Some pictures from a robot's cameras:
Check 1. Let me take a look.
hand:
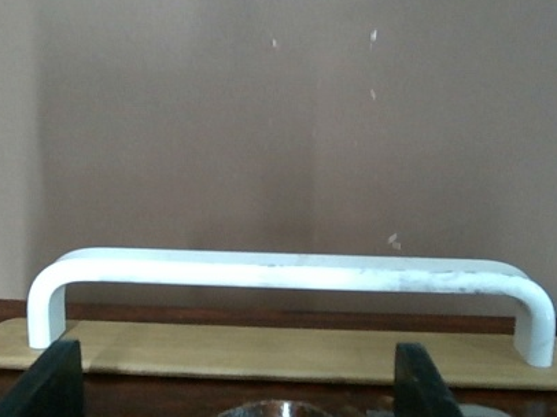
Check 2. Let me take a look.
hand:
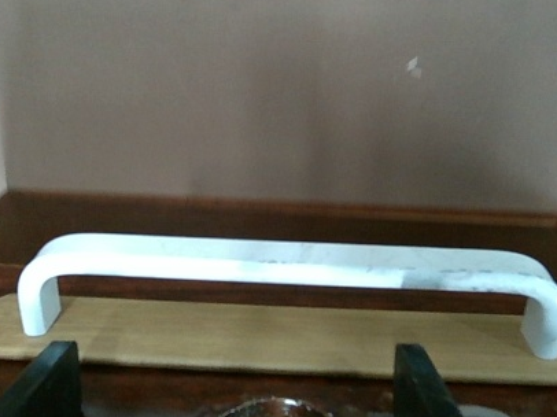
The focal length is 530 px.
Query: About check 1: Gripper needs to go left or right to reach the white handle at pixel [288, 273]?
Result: Right.
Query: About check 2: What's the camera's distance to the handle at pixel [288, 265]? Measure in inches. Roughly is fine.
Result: Around 6 in.
